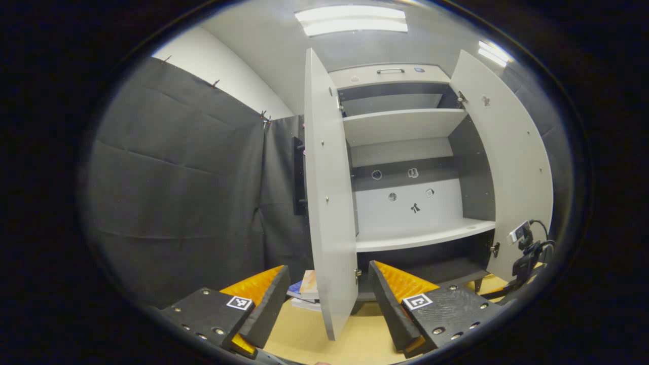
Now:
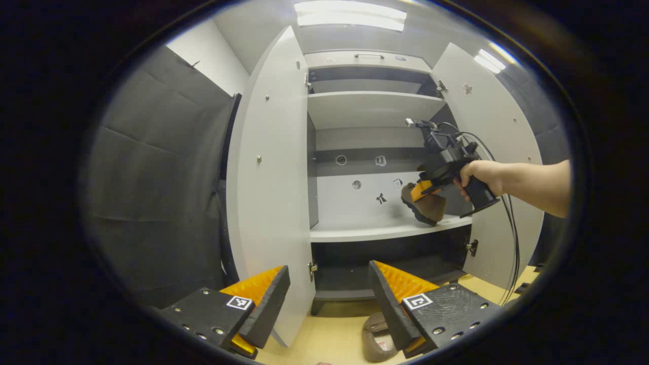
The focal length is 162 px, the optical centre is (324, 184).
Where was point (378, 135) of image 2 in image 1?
[408, 148]
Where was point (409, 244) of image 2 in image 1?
[440, 249]
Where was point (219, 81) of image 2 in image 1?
[244, 98]
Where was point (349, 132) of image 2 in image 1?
[382, 147]
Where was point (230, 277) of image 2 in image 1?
hidden
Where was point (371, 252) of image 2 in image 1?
[407, 257]
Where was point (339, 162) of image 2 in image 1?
[375, 177]
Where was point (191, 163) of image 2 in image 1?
[231, 181]
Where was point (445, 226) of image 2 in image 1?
[472, 232]
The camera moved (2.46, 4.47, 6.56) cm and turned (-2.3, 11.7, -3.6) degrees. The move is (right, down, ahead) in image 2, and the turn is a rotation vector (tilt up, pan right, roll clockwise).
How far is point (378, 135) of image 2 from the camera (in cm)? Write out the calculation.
Same point in image 1: (408, 148)
Lens distortion: too large to triangulate
Estimated depth ≈ 61.8 cm
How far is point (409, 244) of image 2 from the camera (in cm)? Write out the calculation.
Same point in image 1: (440, 249)
Lens distortion: too large to triangulate
Estimated depth ≈ 52.8 cm
